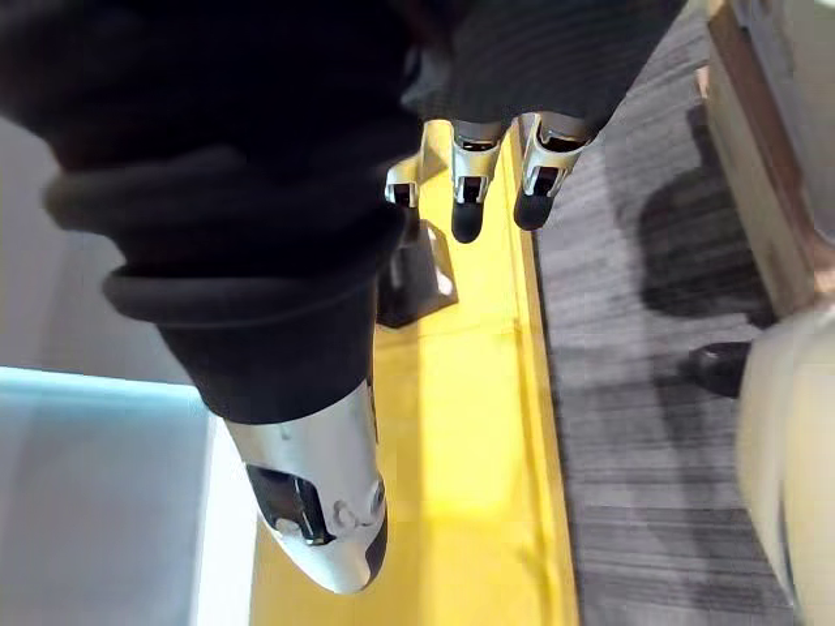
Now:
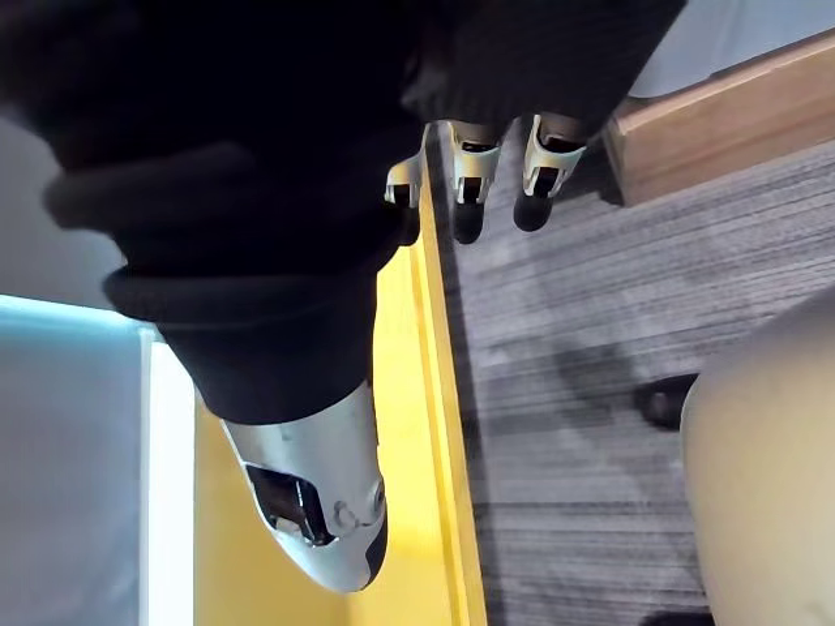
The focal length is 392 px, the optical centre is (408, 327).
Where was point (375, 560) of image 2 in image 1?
on the gripper
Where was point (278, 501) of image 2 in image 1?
on the gripper
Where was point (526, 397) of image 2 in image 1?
[669, 545]
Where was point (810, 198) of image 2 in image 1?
out of view
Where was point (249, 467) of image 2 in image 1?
on the gripper
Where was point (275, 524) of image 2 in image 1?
on the gripper
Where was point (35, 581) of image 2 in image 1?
out of view
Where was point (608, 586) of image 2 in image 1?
out of view
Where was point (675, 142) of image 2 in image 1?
out of view
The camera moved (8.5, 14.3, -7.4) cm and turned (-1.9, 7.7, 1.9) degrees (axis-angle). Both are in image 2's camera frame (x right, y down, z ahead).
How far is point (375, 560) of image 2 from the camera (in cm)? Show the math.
Same point in image 1: it moves with the camera, so can't triangulate
Estimated depth ~ 10.3 cm
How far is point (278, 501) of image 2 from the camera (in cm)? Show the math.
Same point in image 1: it moves with the camera, so can't triangulate
Estimated depth ~ 8.1 cm
